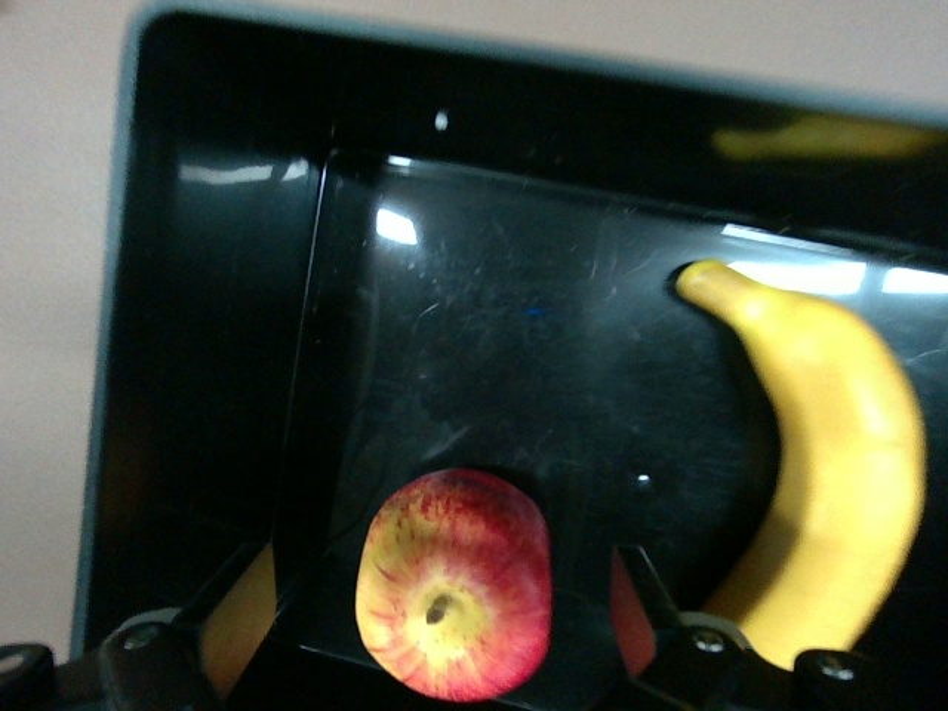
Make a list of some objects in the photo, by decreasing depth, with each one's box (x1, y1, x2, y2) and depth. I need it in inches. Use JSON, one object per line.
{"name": "black plastic bin", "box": [74, 3, 948, 710], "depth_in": 9.1}
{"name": "yellow banana", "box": [677, 261, 924, 668], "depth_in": 7.0}
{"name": "red apple", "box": [356, 470, 553, 701], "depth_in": 6.9}

